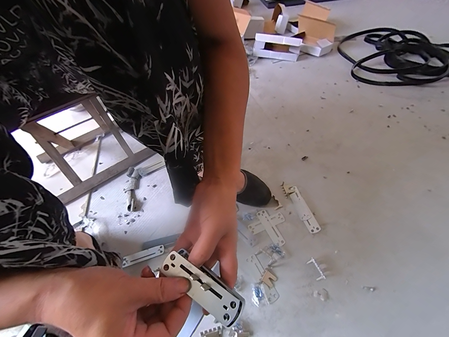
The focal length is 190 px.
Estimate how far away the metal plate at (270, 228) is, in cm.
47.8
